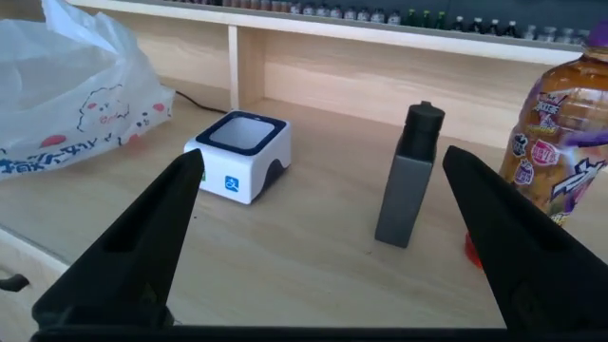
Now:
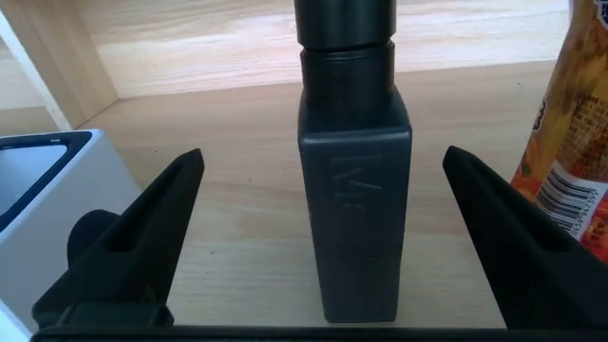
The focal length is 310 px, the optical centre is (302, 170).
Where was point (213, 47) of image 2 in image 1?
[339, 85]
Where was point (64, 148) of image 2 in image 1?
[273, 126]
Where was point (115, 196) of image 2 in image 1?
[284, 156]
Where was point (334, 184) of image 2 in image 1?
[402, 174]
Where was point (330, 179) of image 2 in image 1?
[401, 172]
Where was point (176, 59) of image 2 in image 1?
[312, 84]
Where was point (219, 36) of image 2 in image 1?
[346, 79]
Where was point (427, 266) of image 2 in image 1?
[429, 238]
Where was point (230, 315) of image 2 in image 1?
[330, 225]
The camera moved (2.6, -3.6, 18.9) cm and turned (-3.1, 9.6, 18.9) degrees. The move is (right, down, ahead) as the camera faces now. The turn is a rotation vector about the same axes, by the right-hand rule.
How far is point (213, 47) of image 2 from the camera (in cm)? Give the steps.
Same point in image 1: (339, 85)
Lens distortion: small
Without the rotation = (339, 85) rotated by (3.1, -9.6, -18.9) degrees = (255, 68)
Parallax in x = 255 - 213 = 42 px
Pixels from centre = 255 - 302 = -47 px
Depth = (focal length * move right - pixels from centre * move ahead) / parallax = (310 * 2.6 - (-47) * 18.9) / 42 = (806 - (-888.3)) / 42 = 1694.3 / 42 = 40.3 cm
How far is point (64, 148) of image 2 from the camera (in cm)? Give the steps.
Same point in image 1: (273, 126)
Lens distortion: small
Without the rotation = (273, 126) rotated by (3.1, -9.6, -18.9) degrees = (203, 128)
Parallax in x = 203 - 64 = 139 px
Pixels from centre = 203 - 302 = -99 px
Depth = (focal length * move right - pixels from centre * move ahead) / parallax = (310 * 2.6 - (-99) * 18.9) / 139 = (806 - (-1871.1)) / 139 = 2677.1 / 139 = 19.3 cm
